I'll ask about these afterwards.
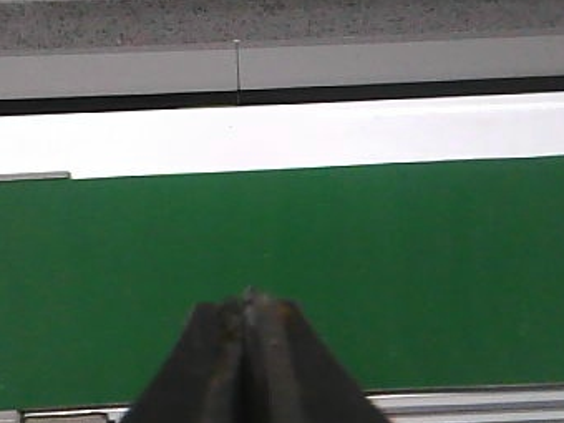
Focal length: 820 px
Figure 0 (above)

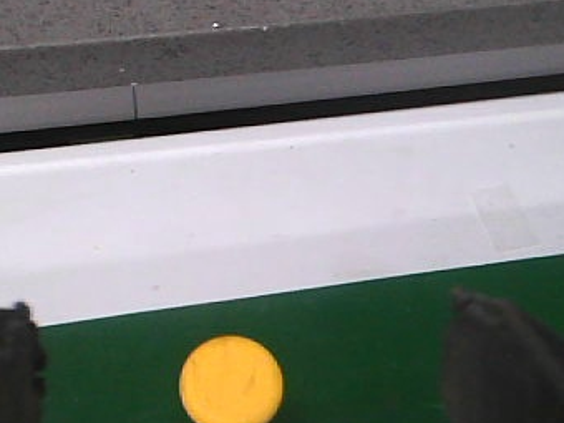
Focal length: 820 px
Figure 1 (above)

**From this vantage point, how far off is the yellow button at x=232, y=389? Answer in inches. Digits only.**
12.2

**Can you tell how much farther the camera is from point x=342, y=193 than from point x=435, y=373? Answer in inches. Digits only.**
5.7

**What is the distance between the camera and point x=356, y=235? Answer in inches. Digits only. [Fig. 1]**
20.4

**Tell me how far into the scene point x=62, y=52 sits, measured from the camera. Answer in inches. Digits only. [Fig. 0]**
22.8

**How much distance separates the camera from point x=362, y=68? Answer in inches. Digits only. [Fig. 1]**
21.7

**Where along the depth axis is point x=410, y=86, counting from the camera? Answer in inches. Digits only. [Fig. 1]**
23.0

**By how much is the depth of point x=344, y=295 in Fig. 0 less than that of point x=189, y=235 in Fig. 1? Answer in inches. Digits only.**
5.1

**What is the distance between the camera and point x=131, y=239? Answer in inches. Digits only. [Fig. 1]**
19.8

